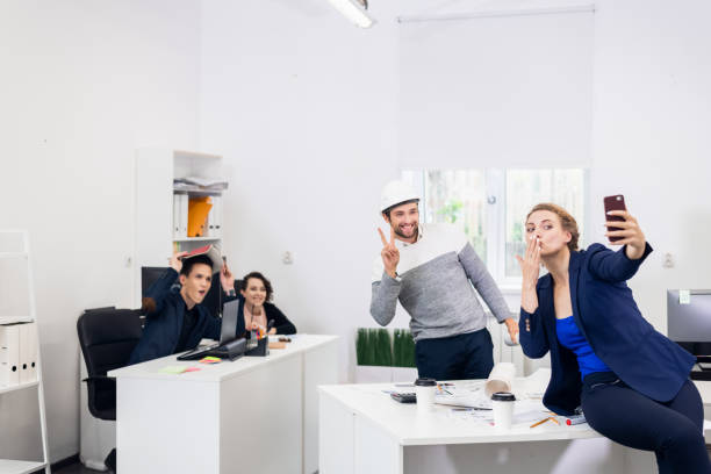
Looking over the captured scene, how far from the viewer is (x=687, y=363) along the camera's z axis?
220 cm

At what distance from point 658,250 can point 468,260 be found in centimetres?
216

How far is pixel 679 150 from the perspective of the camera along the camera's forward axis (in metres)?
4.77

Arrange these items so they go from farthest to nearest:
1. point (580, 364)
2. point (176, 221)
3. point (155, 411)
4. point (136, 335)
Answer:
point (176, 221)
point (136, 335)
point (155, 411)
point (580, 364)

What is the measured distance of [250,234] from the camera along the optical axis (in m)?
5.53

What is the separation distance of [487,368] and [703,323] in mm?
1114

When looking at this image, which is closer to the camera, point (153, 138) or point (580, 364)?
point (580, 364)

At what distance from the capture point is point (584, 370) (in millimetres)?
2324

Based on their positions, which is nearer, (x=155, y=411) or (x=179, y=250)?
(x=155, y=411)

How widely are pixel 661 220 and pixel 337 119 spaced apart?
245 cm

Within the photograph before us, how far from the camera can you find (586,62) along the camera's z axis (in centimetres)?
488

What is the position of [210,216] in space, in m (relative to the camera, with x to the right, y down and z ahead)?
(-1.05, -0.15, 5.06)

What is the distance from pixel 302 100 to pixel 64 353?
2551 millimetres

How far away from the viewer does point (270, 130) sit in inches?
216

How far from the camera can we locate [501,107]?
197 inches

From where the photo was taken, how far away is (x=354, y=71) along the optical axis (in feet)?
17.4

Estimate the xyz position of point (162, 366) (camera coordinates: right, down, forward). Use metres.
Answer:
(-0.90, 0.60, 3.25)

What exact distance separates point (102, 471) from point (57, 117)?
205 cm

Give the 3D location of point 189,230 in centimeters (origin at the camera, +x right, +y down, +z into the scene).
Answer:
(-117, -5, 491)

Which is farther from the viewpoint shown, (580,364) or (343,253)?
(343,253)

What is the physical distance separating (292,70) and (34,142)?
2.17 m

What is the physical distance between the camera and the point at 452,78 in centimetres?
511

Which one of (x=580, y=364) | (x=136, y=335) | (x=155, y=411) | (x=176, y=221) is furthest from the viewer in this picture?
(x=176, y=221)
